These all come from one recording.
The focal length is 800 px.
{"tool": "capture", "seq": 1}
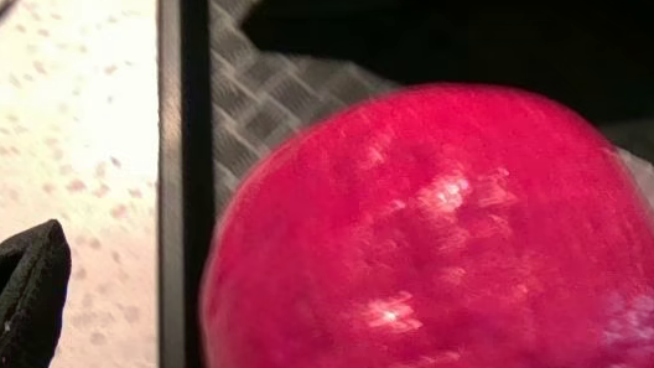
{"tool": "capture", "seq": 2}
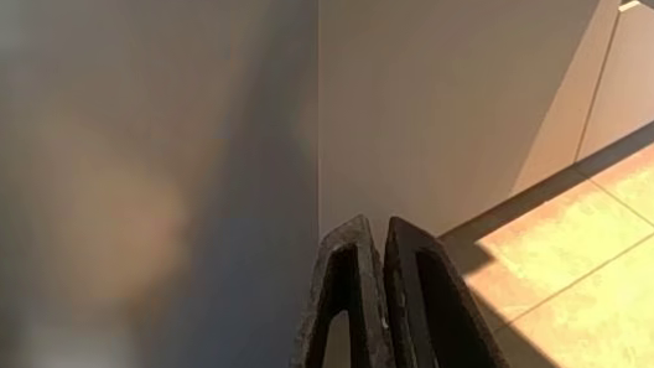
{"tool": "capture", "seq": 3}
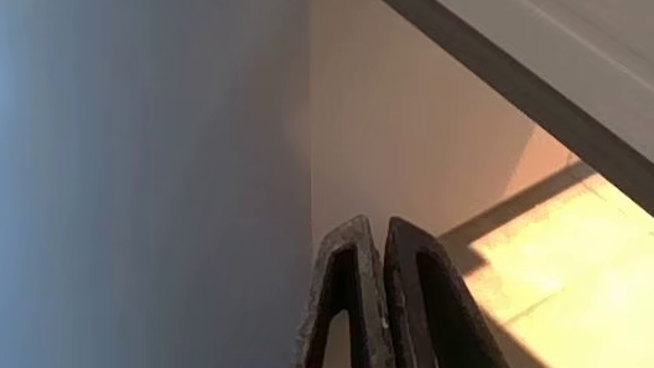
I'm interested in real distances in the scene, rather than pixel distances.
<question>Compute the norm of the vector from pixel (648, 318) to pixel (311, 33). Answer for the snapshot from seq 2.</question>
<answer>33.4 in</answer>
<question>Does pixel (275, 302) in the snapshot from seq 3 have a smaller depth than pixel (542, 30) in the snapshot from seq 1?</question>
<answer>no</answer>
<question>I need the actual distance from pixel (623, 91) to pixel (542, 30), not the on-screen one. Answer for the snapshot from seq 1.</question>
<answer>1.3 in</answer>
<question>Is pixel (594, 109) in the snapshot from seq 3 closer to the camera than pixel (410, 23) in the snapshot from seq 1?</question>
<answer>no</answer>
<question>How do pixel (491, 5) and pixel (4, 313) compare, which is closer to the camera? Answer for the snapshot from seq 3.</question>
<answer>pixel (491, 5)</answer>
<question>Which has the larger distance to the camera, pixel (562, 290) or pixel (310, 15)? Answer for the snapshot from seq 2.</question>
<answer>pixel (562, 290)</answer>
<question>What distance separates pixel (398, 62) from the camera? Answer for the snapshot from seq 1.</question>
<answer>10.1 in</answer>
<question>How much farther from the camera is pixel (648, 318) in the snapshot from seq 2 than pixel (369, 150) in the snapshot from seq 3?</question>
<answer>14.2 in</answer>
